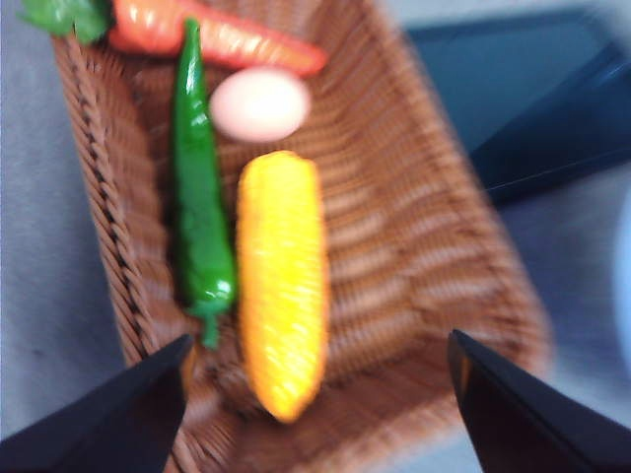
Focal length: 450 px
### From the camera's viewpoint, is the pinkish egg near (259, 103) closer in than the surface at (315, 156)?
yep

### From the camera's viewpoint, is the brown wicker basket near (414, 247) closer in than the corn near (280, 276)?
nope

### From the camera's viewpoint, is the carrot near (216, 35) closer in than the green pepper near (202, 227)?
nope

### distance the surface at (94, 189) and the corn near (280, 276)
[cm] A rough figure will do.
10 cm

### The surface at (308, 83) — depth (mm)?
333 mm

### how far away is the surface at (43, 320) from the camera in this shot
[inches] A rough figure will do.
10 in

